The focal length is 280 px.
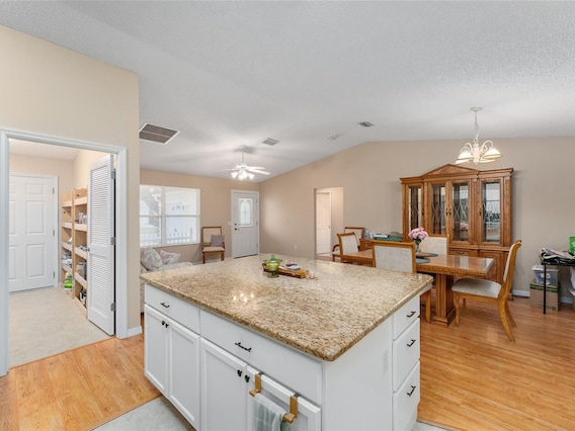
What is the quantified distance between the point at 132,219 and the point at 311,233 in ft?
15.8

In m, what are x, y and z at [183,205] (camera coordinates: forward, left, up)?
(7.39, 2.64, 0.24)

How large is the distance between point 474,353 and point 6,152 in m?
4.39

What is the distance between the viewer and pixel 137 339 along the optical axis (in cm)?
297

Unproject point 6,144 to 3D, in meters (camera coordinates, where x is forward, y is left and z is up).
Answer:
(2.40, 2.27, 0.58)

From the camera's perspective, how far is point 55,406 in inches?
79.2

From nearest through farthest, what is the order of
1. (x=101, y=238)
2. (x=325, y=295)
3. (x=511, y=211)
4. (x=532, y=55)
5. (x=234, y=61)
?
(x=325, y=295) < (x=532, y=55) < (x=234, y=61) < (x=101, y=238) < (x=511, y=211)

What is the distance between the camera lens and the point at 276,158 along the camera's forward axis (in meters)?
6.58

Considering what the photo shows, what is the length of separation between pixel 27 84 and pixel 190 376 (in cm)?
273

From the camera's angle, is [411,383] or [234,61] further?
[234,61]

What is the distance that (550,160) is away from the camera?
398 centimetres

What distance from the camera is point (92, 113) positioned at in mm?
2812

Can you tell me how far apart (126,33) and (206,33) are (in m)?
0.68

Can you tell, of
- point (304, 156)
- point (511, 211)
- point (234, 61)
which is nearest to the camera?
point (234, 61)

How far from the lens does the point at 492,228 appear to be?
4.26 metres

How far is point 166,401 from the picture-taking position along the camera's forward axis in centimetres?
202

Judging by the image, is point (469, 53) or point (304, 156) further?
point (304, 156)

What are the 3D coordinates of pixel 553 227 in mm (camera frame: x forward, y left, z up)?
(3980, -3858, -169)

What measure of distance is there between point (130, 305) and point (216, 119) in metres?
2.61

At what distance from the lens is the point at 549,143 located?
398 centimetres

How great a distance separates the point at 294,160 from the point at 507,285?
5001 mm

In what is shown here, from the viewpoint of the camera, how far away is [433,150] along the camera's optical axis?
503 cm

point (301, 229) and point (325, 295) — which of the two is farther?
point (301, 229)
